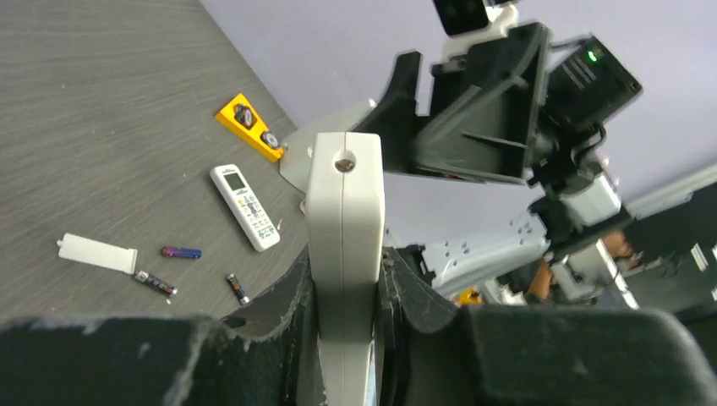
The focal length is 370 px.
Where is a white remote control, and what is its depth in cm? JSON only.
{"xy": [252, 217], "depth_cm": 50.5}
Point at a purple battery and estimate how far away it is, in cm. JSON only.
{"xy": [170, 251], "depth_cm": 39.2}
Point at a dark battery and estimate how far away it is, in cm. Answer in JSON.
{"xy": [148, 279], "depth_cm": 35.9}
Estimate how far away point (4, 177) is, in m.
0.307
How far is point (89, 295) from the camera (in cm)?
31.4
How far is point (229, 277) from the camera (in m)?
0.445
